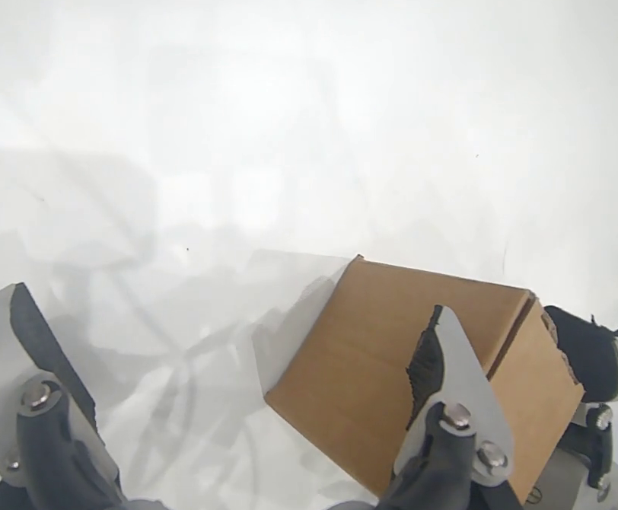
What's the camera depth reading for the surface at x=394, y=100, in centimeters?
18.1

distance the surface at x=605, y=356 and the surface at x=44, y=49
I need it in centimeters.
23.3

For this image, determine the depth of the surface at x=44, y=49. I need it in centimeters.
9.6

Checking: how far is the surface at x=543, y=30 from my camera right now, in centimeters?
25.2

